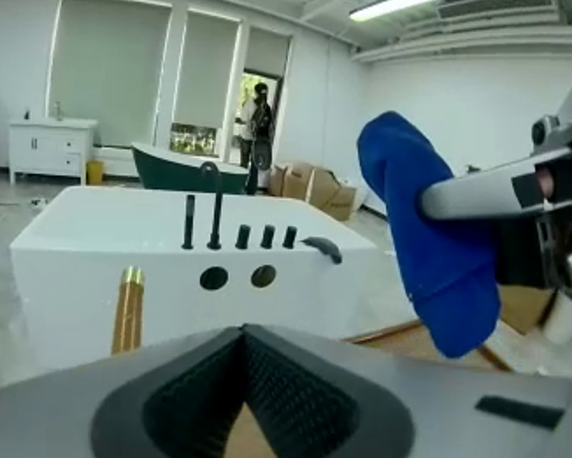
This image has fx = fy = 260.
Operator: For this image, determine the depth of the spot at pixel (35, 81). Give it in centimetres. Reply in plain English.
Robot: The depth of the spot at pixel (35, 81) is 203.9 cm.
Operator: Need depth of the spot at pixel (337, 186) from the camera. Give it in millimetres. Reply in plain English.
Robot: In camera coordinates, the spot at pixel (337, 186) has a depth of 3358 mm.
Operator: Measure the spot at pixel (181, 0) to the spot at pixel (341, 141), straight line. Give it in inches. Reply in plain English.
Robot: The spot at pixel (181, 0) and the spot at pixel (341, 141) sit about 127.9 in from each other.
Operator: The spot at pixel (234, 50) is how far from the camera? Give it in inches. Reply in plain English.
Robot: The distance between the lens and the spot at pixel (234, 50) is 125.4 in.
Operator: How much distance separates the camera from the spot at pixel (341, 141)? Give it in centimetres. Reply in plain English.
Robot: The spot at pixel (341, 141) is at a depth of 434.7 cm.
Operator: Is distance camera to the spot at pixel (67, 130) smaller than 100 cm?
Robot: No
